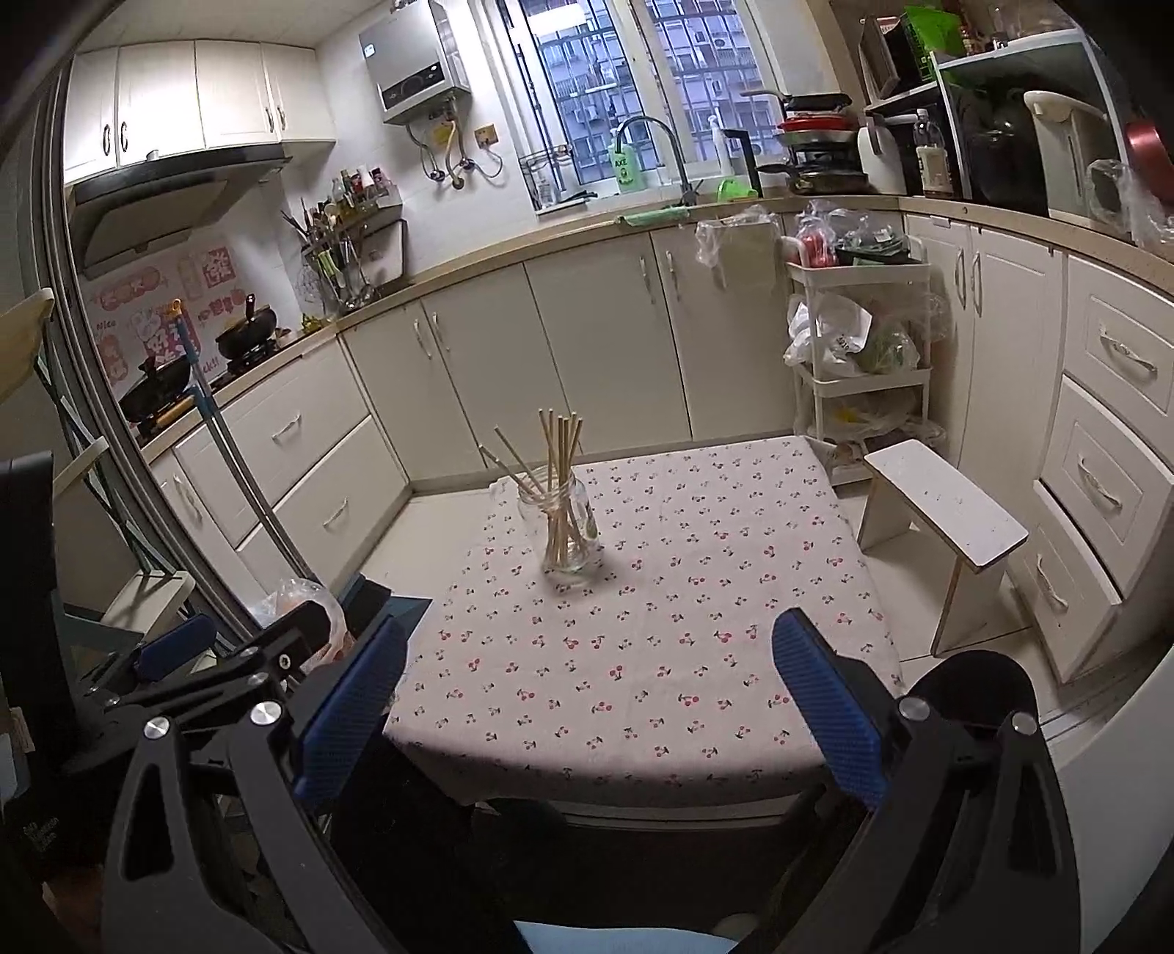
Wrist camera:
depth of the jar @ (560, 521): 52.4 centimetres
depth of the tap @ (687, 187): 128.7 centimetres
the jar @ (560, 521) physical width: 8.6 centimetres
